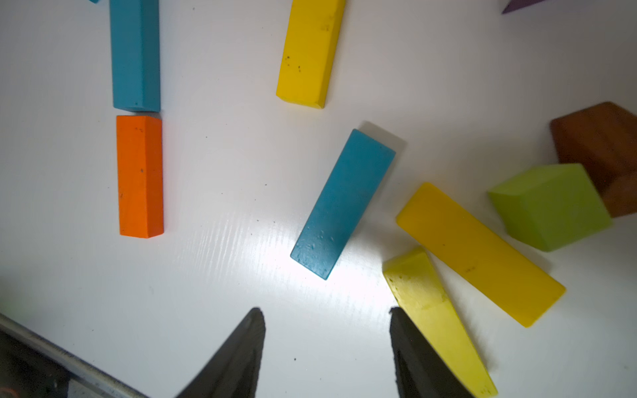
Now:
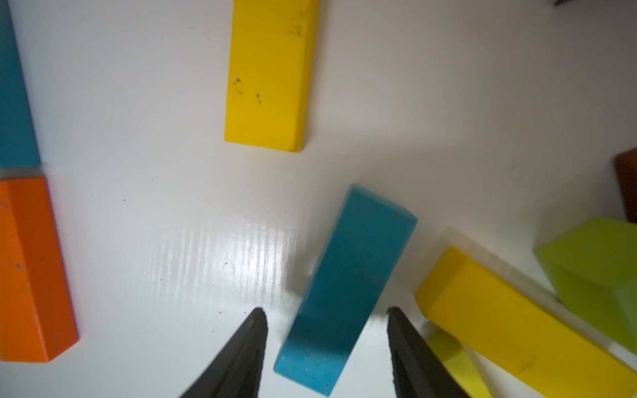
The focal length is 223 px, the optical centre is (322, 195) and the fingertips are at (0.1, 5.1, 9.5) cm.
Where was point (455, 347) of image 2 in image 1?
[417, 248]
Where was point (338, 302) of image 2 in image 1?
[337, 209]
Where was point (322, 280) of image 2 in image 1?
[327, 192]
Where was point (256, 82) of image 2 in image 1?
[299, 58]
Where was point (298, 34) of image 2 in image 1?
[327, 30]
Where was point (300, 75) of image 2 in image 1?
[326, 55]
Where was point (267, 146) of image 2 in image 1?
[301, 103]
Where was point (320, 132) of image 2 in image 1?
[338, 96]
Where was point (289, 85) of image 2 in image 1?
[319, 62]
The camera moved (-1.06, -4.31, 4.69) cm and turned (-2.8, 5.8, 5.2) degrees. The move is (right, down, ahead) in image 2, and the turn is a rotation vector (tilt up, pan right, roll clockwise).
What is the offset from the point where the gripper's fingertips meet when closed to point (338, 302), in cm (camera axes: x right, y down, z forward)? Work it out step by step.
Same point in image 1: (337, 209)
Lens distortion: small
With the camera's turn undone = (337, 209) rotated by (2.8, -5.8, -5.2) degrees = (315, 198)
Disparity in y = 198 - 302 = -104 px
Pixels from centre = 198 - 195 = 3 px
Depth = (focal length * move down - pixels from centre * move ahead) / disparity = (223 * (-4.31) - 3 * 4.69) / (-104) = (-961.13 - 14.07) / (-104) = -975.2 / (-104) = 9.4 cm
Right of the camera ≈ 0.7 cm
Down from the camera ≈ 4.2 cm
Offset = (right, down, depth) - fingertips = (0.7, 4.2, 9.4) - (0.1, 5.1, 9.5) = (0.6, -0.9, -0.1) cm
Is that point where the fingertips would close? yes
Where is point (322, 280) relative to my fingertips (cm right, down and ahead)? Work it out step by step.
Same point in image 1: (327, 192)
Lens distortion: small
With the camera's turn undone = (327, 192) rotated by (2.8, -5.8, -5.2) degrees = (304, 182)
Disparity in y = 182 - 280 = -98 px
Pixels from centre = 182 - 195 = -13 px
Depth = (focal length * move down - pixels from centre * move ahead) / disparity = (223 * (-4.31) - (-13) * 4.69) / (-98) = (-961.13 - (-60.97)) / (-98) = -900.16 / (-98) = 9.2 cm
Right of the camera ≈ 0.0 cm
Down from the camera ≈ 3.3 cm
Offset = (right, down, depth) - fingertips = (0.0, 3.3, 9.2) - (0.1, 5.1, 9.5) = (-0.1, -1.8, -0.3) cm
Is that point where the fingertips would close? maybe
